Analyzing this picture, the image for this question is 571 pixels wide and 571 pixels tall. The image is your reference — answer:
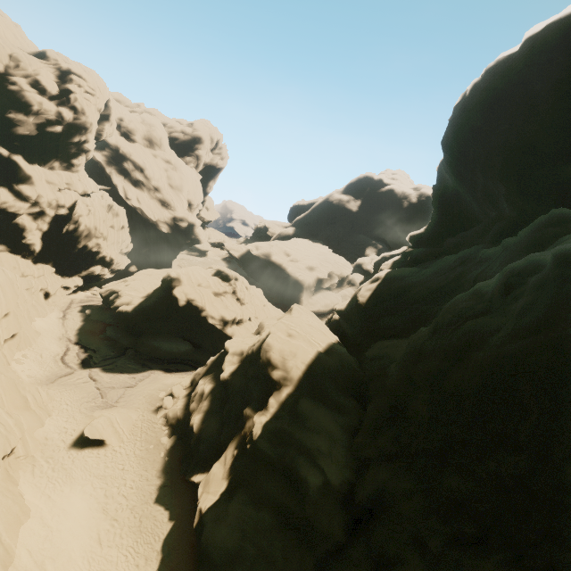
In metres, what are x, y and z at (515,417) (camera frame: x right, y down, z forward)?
(8.57, 4.91, 10.66)

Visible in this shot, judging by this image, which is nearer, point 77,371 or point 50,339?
point 77,371

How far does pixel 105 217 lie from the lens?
5362 centimetres

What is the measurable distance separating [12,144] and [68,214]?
11.4 m

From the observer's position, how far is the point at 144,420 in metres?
27.0

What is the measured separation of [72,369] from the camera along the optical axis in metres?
31.7

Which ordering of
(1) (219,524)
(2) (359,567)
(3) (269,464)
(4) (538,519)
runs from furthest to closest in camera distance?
(3) (269,464) > (1) (219,524) > (2) (359,567) > (4) (538,519)

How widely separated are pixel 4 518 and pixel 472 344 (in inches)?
1045

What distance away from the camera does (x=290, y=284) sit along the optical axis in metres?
71.4

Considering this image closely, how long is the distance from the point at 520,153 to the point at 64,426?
47.3 m

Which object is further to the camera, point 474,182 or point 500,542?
point 474,182

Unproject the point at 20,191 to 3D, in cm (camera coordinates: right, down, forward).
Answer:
(-3949, -1405, 4262)

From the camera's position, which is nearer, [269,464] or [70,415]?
[269,464]

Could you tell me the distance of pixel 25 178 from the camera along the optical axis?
4334 centimetres

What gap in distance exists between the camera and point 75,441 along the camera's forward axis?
23469mm

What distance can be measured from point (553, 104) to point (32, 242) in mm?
64302

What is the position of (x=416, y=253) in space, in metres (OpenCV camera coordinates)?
(18.23, -4.42, 39.81)

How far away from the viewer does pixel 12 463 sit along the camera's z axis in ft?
66.7

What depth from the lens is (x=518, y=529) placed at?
11023 millimetres

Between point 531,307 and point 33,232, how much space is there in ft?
191

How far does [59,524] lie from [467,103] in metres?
50.2

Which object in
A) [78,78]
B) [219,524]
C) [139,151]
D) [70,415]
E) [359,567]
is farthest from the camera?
[139,151]

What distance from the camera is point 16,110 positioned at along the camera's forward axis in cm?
4203
